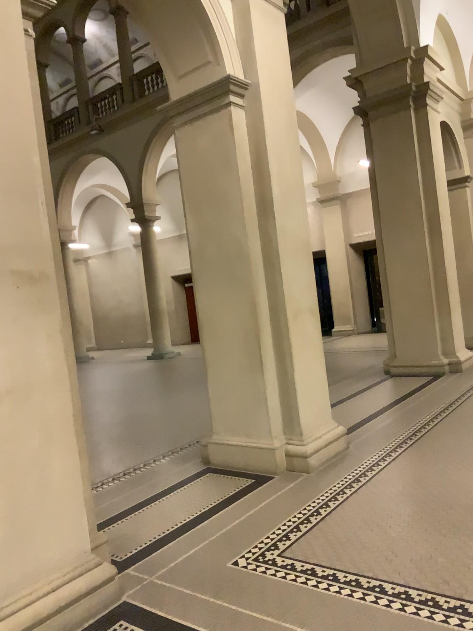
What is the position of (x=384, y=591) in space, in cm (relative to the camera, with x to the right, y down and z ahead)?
(69, 131, 243)

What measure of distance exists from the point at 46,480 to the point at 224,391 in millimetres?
2205

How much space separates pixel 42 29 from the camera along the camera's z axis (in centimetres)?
291

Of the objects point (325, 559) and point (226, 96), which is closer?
point (325, 559)

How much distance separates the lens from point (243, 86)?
4371mm

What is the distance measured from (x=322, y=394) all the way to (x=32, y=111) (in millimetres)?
3231

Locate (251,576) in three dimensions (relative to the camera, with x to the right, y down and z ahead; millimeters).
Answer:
(82, 1380, 2703)

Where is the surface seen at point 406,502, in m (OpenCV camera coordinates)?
(1.10, 1.24, 3.37)

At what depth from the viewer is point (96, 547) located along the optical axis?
304 cm

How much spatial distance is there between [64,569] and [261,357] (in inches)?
90.1

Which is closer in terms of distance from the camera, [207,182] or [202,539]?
[202,539]

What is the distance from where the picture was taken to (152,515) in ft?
11.9

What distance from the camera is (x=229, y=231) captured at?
439 cm

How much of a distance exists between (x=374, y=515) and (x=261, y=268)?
2055mm

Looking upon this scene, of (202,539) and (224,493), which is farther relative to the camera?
(224,493)

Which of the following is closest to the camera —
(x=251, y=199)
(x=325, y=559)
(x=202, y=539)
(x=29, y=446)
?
(x=29, y=446)

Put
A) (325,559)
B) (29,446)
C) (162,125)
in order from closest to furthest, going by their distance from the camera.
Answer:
1. (29,446)
2. (325,559)
3. (162,125)

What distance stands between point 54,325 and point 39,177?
2.47ft

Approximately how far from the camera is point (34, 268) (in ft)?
8.36

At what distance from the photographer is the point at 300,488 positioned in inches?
152

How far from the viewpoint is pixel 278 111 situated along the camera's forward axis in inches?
177

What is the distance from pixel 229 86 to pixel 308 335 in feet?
7.21

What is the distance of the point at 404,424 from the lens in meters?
4.99
